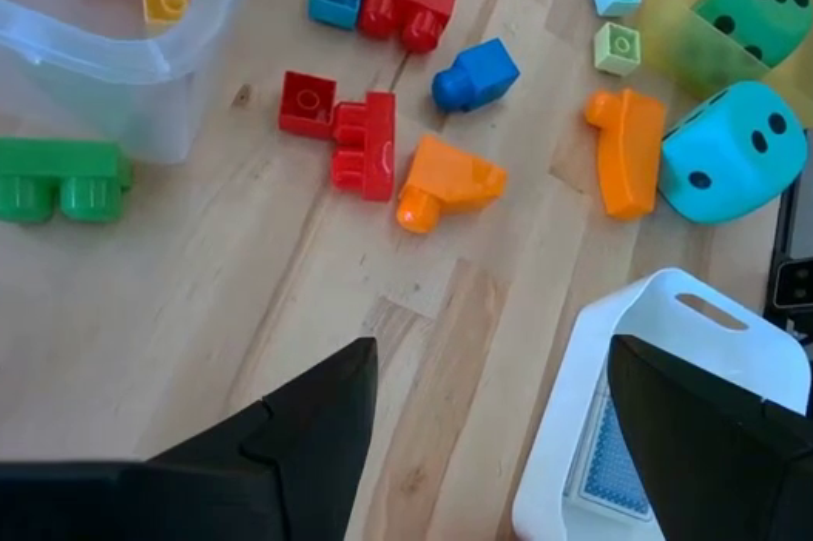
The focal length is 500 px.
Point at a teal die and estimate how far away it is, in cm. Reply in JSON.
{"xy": [736, 142], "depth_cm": 35.1}
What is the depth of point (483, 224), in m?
0.36
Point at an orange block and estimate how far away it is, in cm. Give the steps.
Position in the image: (455, 184)
Edge pixels: (432, 229), (467, 153)
Apparent size = sqrt((467 - 432)^2 + (229 - 153)^2) = 84 px
Physical size ≈ 5.5 cm
Depth = focal length * physical size / apparent size = 500 * 5.5 / 84 = 32.7 cm
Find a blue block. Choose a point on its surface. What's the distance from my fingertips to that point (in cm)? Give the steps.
Where the fingertips would meet: pixel (497, 355), depth ≈ 11.0 cm
Blue block: pixel (480, 77), depth ≈ 34.6 cm
Forward = object depth - fingertip depth = 34.6 - 11.0 = 23.6 cm
Right of the fingertips ≈ 1.0 cm
Down from the fingertips ≈ -15.2 cm
Total distance = sqrt(forward^2 + right^2 + down^2) = sqrt(23.6^2 + 1.0^2 + (-15.2)^2) = 28.1 cm
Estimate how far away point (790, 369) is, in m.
0.34
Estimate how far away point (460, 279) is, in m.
0.34
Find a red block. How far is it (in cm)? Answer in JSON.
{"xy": [411, 10], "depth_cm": 34.7}
